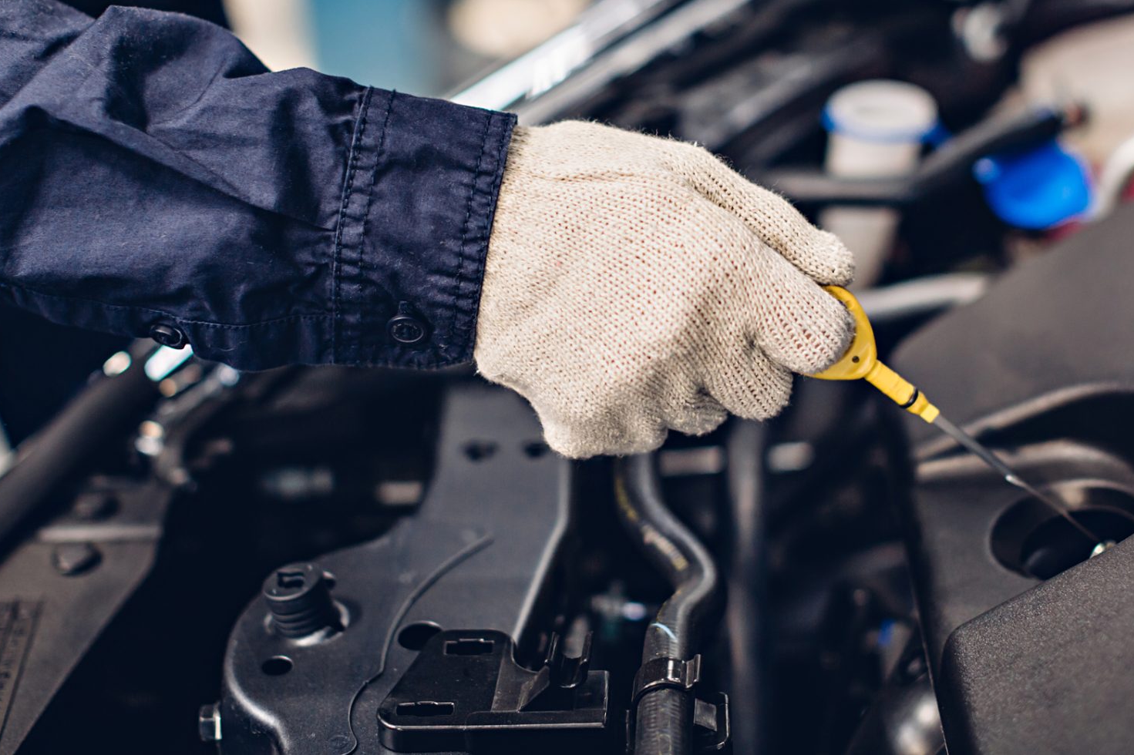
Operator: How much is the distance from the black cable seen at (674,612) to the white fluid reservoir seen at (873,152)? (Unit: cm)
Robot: Best guess: 32.3 centimetres.
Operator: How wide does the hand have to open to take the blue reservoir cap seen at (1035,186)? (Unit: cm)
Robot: About 5.8 centimetres, judging by the image.
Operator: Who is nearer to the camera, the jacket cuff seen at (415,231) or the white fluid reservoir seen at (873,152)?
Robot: That would be the jacket cuff.
